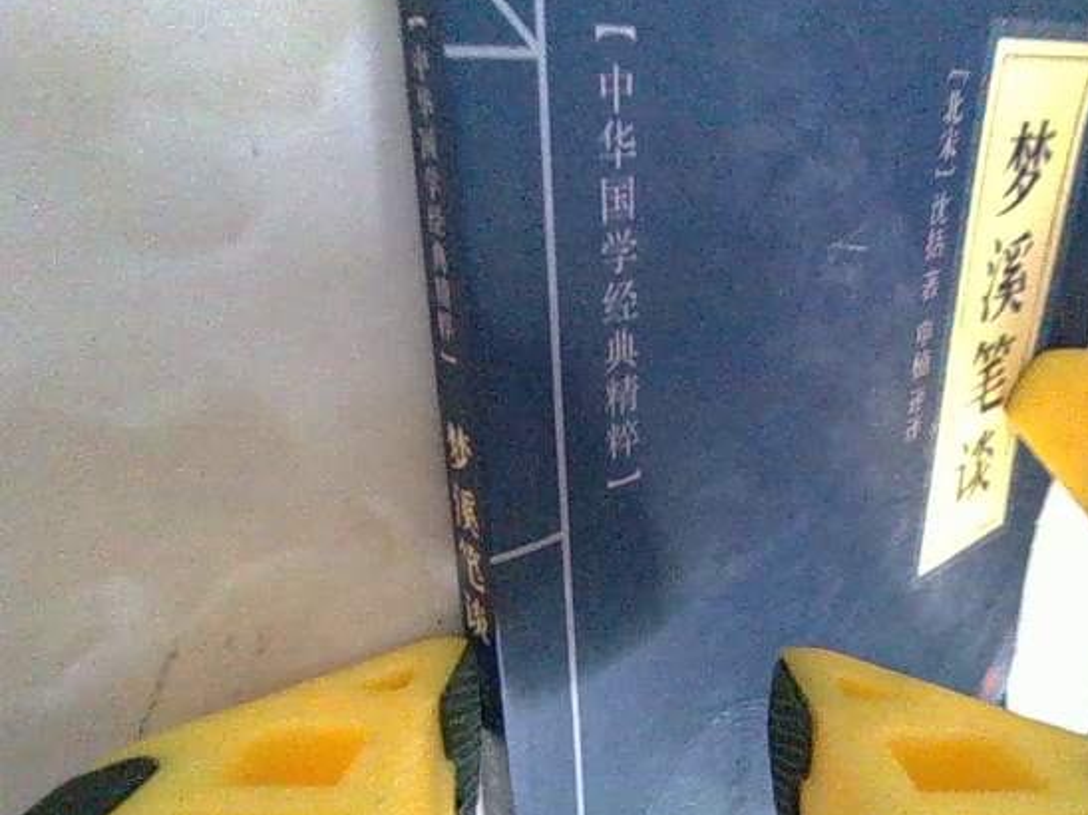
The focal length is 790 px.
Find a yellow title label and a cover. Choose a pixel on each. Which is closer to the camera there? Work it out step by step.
Yellow title label: pixel (1003, 293), depth ≈ 13.5 cm
Cover: pixel (756, 311), depth ≈ 9.8 cm
Compare the depths: 9.8 < 13.5
Closer: cover
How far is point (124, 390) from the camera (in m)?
0.06
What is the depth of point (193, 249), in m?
0.06
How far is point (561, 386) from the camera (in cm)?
8.2
